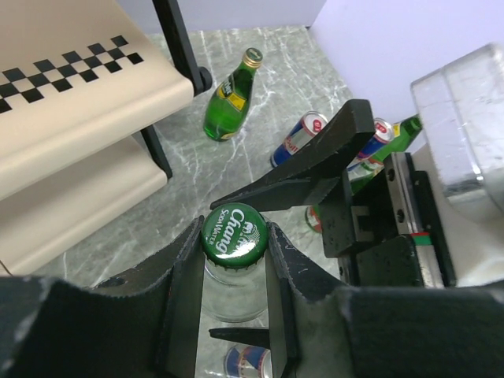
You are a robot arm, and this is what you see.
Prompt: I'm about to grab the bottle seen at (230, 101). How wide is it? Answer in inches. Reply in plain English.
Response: Measured across, the bottle seen at (230, 101) comes to 2.2in.

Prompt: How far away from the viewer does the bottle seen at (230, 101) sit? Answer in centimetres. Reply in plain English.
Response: From where the picture was taken, the bottle seen at (230, 101) is about 48.6cm away.

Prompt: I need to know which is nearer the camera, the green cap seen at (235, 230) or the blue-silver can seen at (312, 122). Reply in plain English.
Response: Out of the green cap seen at (235, 230) and the blue-silver can seen at (312, 122), closest to the camera is the green cap.

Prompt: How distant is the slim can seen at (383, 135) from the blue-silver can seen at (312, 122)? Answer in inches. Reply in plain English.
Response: Straight-line distance, the blue-silver can seen at (312, 122) to the slim can seen at (383, 135): 6.0in.

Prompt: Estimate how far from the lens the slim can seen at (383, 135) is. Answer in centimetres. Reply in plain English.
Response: From the viewpoint of this photo, the slim can seen at (383, 135) is 55.5cm away.

